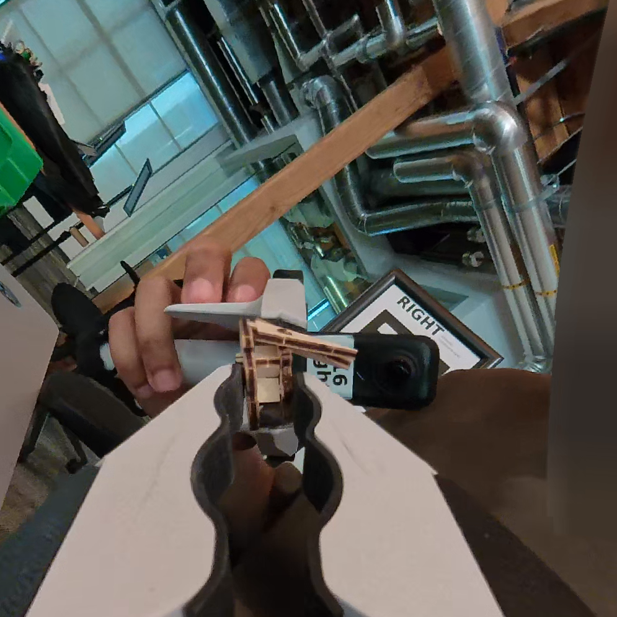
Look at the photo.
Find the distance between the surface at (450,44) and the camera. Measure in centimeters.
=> 282.1
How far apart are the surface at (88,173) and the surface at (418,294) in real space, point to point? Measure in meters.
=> 1.167
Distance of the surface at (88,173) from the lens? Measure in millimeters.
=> 1598
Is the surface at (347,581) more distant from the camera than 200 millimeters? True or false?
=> False
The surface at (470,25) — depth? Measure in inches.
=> 106.6
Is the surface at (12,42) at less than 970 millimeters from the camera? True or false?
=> False
